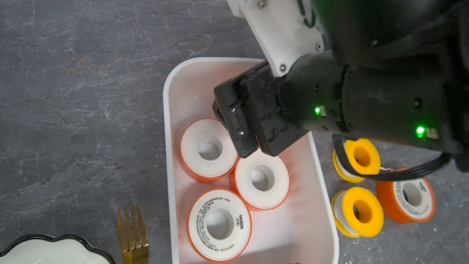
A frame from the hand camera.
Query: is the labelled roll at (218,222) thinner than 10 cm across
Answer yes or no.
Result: Yes.
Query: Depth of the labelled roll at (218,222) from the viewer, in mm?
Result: 257 mm.
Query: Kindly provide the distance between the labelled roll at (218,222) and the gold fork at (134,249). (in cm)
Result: 9.2 cm.
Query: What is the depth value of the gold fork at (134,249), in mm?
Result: 249 mm.
